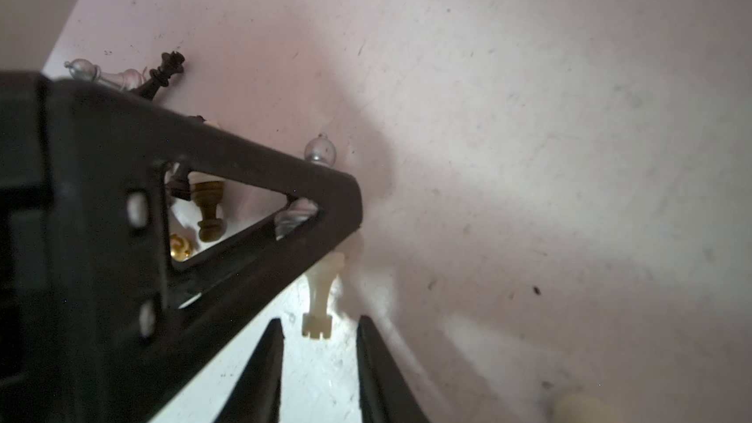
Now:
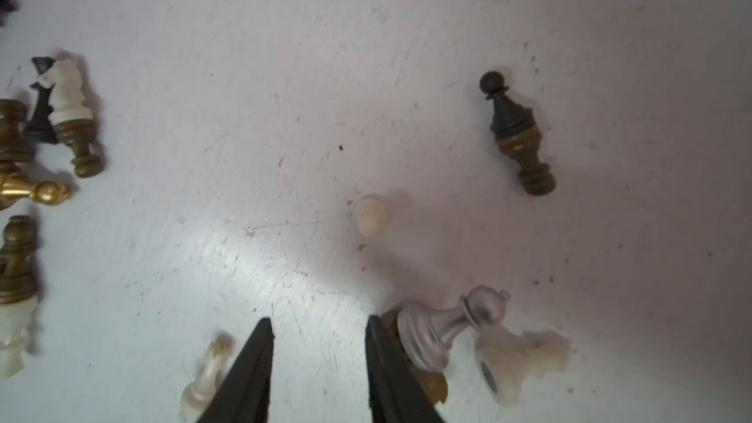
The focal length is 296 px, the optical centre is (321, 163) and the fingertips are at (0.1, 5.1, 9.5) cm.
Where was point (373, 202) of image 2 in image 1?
[596, 404]
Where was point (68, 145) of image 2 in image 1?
[199, 205]
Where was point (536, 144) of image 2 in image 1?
out of view
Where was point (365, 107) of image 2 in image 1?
[590, 237]
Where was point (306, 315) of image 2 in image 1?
out of view
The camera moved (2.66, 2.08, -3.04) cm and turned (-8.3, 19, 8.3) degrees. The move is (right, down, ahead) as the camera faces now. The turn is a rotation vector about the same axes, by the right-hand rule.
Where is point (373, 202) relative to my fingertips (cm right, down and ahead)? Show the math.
Match in image 1: (596, 404)
Lens distortion: small
With the camera's turn undone = (596, 404) rotated by (8.3, -19, -8.3) degrees = (458, 278)
Shift in x = 458 - 373 = 85 px
Pixels from centre = 458 - 321 = 137 px
Depth = (focal length · move right - pixels from centre · move ahead) / shift = (296 · 2.66 - 137 · (-3.04)) / 85 = (787.36 - (-416.48)) / 85 = 1203.84 / 85 = 14.2 cm
Right of the camera ≈ 2.5 cm
Down from the camera ≈ 1.7 cm
Offset = (right, down, depth) - fingertips = (2.5, 1.7, 14.2) - (0.1, 5.1, 9.5) = (2.4, -3.4, 4.7) cm
Would the fingertips close on that exact spot? no
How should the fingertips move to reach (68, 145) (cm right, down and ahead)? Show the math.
Match in image 1: (199, 205)
Lens distortion: small, but non-square pixels can throw off triangulation
Depth ≈ 15.4 cm
Right of the camera = (x - centre x) · depth / focal length = (68 - 321) · 15.4 / 296 = -13.2 cm
Down from the camera = (y - centre y) · depth / focal length = (145 - 163) · 15.4 / 296 = -0.9 cm
Offset = (right, down, depth) - fingertips = (-13.2, -0.9, 15.4) - (0.1, 5.1, 9.5) = (-13.3, -6.0, 5.9) cm
Would the fingertips close on that exact spot? no
